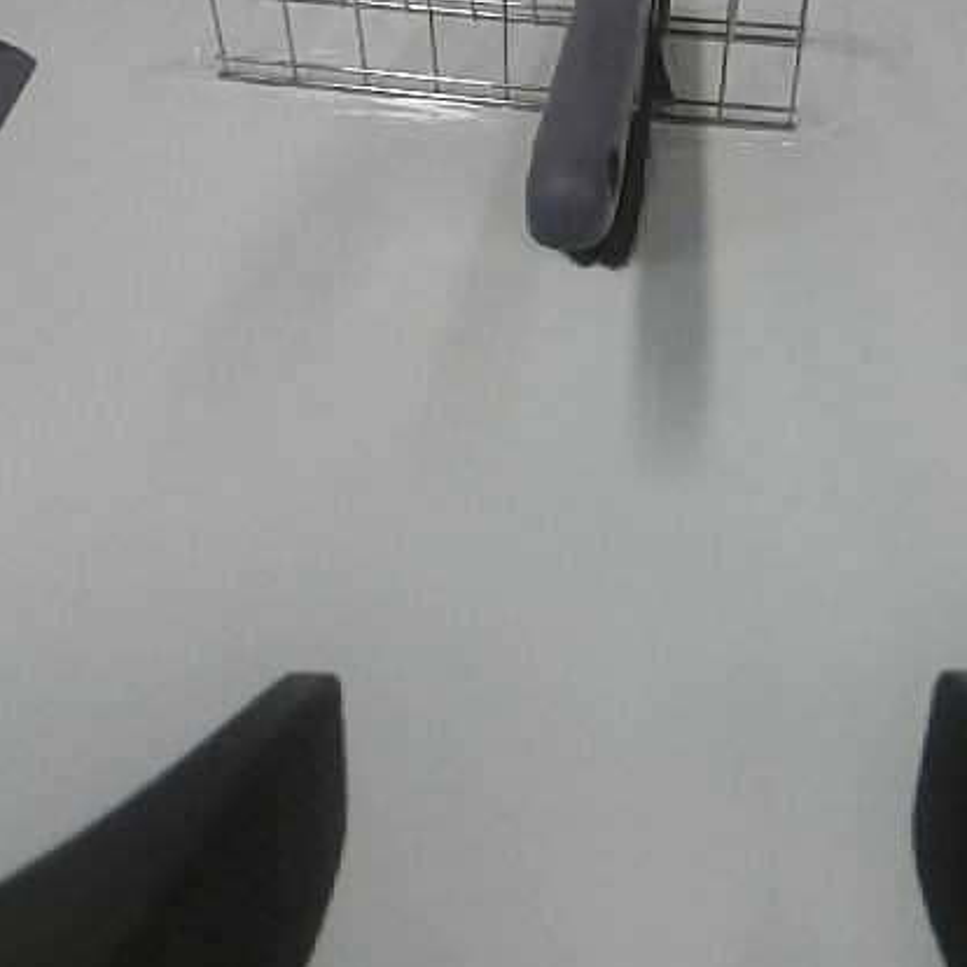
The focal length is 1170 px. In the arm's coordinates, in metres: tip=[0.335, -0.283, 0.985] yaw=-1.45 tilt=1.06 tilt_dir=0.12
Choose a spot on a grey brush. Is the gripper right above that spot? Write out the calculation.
Grey brush: pixel (592, 106)
Going straight down, the gripper lands: below the picture
Error right in the picture ≈ -0.009 m
Error up in the picture ≈ 0.267 m
Picture right, in the arm's axes = (cos(yaw), sin(yaw)) = (cos(-1.45), sin(-1.45)) = (0.121, -0.993)
Picture up, in the arm's axes = (-sin(yaw), cos(yaw)) = (0.993, 0.121)
Move = error right × picture right + error up × picture up = -0.009 × (0.121, -0.993) + 0.267 × (0.993, 0.121) = (0.264, 0.041) m
Target = tip + move = (0.335, -0.283) + (0.264, 0.041) = (0.599, -0.242) m
Distance to move = √(0.264² + 0.041²) = 0.267 m
Lined up (within 0.02 m)? 0.267 ≥ 0.02, so no
